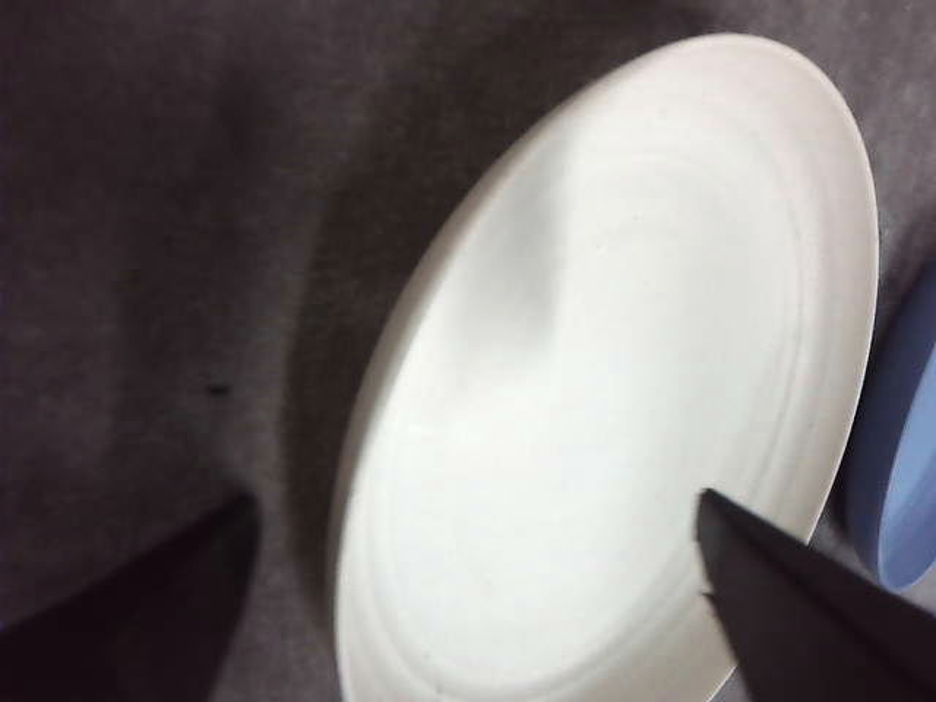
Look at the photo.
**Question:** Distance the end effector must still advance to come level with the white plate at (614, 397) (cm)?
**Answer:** The white plate at (614, 397): 6.6 centimetres.

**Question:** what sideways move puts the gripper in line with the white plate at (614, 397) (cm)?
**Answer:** It's 3.7 centimetres right.

